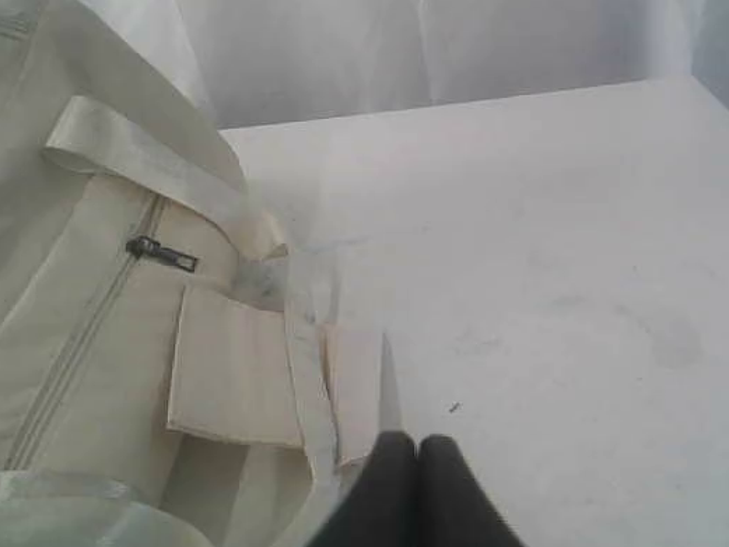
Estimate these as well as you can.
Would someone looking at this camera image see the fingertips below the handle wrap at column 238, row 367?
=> Yes.
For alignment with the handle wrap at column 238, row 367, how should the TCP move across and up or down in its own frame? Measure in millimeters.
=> 86 mm left and 79 mm down.
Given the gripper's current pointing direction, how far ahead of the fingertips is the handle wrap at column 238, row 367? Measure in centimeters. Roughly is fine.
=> 21 cm.
